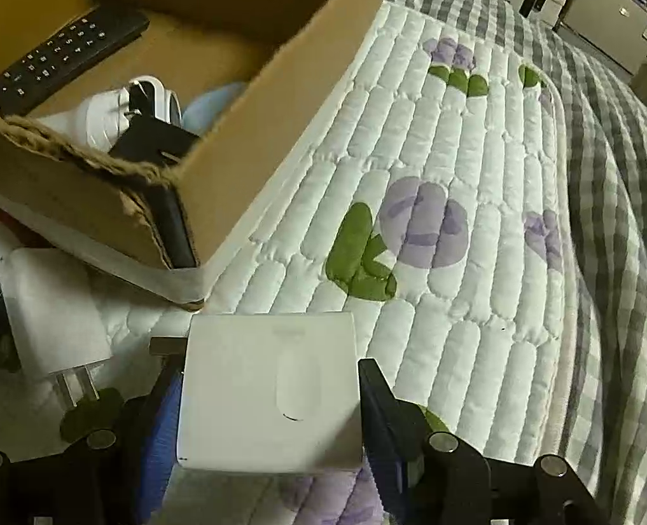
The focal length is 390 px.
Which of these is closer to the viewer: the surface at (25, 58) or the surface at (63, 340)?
the surface at (63, 340)

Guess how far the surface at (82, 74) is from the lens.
192 millimetres

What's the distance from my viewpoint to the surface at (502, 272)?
172 millimetres

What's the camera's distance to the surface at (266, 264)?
178 millimetres

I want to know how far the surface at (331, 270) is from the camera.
174 millimetres

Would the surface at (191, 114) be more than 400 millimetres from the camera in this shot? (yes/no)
no

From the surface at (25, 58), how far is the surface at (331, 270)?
229 millimetres

